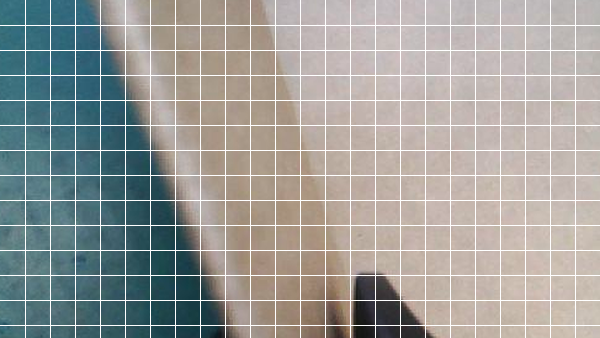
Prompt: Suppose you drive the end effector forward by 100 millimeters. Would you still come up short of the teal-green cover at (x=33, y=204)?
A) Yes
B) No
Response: B) No

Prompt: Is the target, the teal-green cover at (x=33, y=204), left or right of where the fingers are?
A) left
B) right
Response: A) left

